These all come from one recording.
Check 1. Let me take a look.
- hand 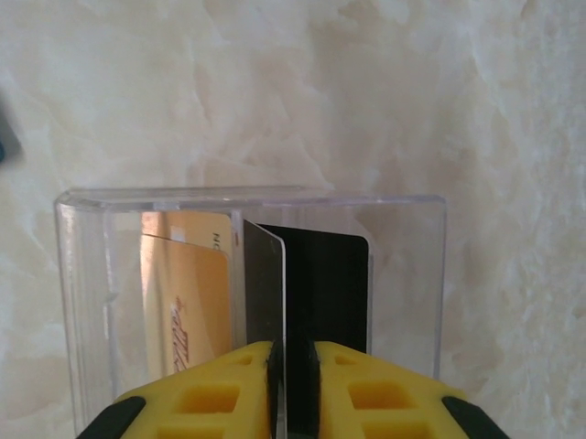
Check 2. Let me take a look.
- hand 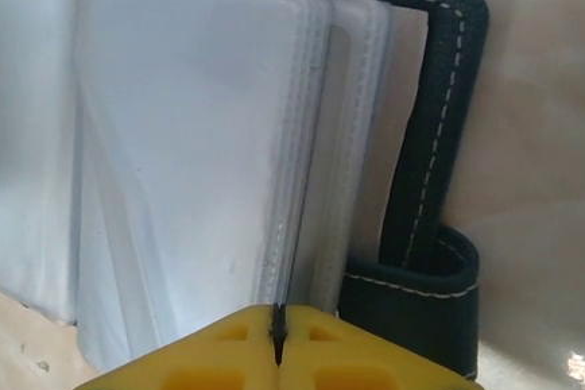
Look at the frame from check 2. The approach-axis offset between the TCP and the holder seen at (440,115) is 0.015 metres.
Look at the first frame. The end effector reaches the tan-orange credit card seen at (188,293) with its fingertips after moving 0.034 metres left, 0.003 metres up and 0.025 metres forward.
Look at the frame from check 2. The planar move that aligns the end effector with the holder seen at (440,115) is 0.028 metres right and 0.035 metres up.
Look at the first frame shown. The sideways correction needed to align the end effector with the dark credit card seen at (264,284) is 0.008 metres left.
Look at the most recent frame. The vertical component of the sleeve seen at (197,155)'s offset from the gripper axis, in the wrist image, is 0.026 metres up.
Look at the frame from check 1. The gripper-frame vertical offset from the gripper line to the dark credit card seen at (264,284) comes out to 0.015 metres up.
